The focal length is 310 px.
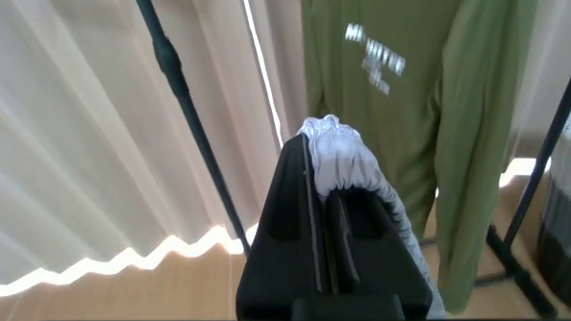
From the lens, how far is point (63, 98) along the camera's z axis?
27.66 inches

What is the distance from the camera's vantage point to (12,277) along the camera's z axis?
41.85 inches

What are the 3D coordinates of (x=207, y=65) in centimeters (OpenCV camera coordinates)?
(-17.7, -21.5, 70.7)

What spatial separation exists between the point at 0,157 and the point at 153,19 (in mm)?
625

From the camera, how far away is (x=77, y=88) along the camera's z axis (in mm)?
694

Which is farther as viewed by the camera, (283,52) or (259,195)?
(259,195)

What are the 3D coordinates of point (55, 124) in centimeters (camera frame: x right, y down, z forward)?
(-54.7, -8.6, 74.2)

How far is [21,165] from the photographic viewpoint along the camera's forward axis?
0.789 m

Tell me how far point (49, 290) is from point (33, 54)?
88.8 centimetres

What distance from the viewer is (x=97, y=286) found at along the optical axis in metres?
1.089

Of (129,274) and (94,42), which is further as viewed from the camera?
(129,274)

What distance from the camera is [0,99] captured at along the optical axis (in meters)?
0.683

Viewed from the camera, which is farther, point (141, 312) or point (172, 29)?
point (141, 312)

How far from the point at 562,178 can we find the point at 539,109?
0.303 m

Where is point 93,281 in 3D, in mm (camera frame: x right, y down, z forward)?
(-679, 428, 1107)

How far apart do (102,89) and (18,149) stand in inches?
11.10

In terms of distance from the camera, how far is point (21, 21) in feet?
1.957

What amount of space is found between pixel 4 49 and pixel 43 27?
0.098 metres

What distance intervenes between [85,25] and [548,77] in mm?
1153

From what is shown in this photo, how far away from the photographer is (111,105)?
2.380 feet

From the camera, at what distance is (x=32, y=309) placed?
106.7 cm
